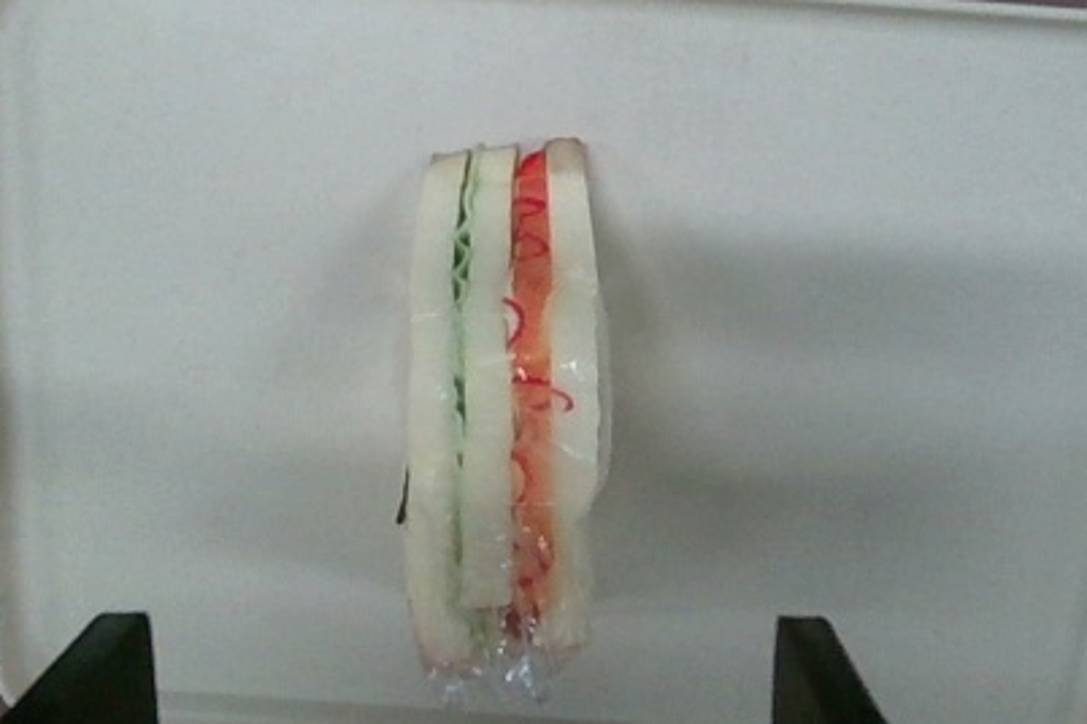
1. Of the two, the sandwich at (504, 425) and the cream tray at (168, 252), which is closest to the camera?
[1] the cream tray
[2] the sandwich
[2] the sandwich
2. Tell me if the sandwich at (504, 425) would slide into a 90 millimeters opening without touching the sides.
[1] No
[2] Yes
[2] Yes
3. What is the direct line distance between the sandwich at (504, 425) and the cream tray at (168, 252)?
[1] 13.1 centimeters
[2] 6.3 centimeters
[1] 13.1 centimeters
